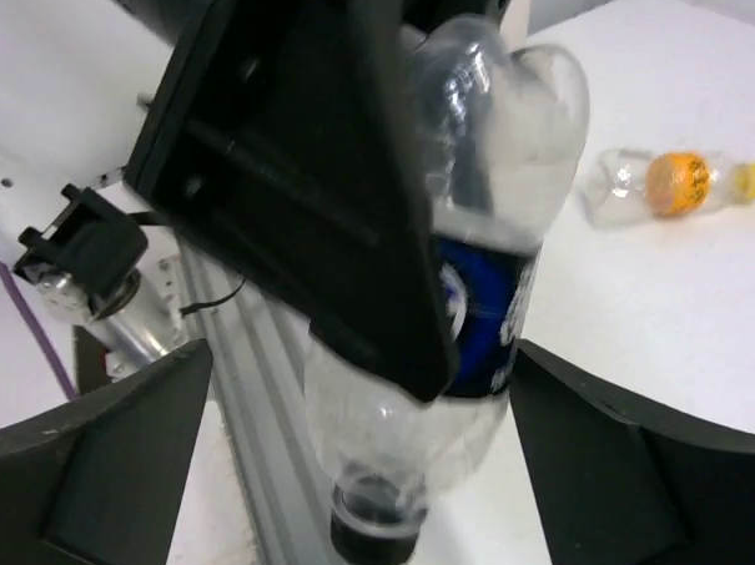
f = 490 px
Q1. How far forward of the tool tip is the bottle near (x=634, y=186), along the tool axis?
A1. Approximately 30.6 centimetres.

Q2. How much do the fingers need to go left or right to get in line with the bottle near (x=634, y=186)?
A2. 27.6 centimetres right.

